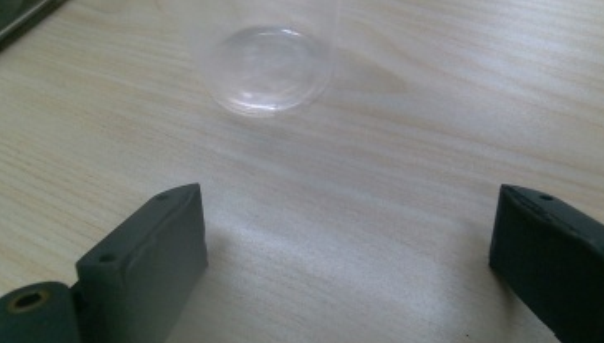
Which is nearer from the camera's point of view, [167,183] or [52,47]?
[167,183]

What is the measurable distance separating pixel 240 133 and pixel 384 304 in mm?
73

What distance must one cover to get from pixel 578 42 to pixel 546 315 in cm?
12.9

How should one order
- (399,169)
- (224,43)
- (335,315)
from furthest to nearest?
(224,43) > (399,169) > (335,315)

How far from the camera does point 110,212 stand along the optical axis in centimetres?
11.5

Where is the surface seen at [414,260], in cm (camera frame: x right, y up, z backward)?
(3.3, -2.6, -10.3)

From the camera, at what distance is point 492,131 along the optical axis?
125 millimetres

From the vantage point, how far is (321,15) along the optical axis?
0.505 feet

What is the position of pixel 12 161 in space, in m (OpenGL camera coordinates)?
(-0.098, 0.003, -0.125)

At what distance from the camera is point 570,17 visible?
153mm

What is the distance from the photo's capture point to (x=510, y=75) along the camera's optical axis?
0.137 m

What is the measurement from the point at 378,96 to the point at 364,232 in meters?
0.054

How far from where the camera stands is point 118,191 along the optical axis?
0.118 meters

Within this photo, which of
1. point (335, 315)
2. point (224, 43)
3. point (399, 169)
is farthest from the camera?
point (224, 43)

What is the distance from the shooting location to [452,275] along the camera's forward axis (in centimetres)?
10.1

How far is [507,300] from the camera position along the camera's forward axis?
9.6cm

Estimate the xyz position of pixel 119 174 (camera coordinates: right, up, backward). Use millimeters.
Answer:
(-60, -1, -121)

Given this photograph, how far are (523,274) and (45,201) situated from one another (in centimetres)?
13.8

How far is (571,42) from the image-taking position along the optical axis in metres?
0.146

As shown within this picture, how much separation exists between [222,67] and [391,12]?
0.077 m

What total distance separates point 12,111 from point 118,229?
0.103 m

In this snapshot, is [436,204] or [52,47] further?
[52,47]

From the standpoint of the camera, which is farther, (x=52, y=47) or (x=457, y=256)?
(x=52, y=47)
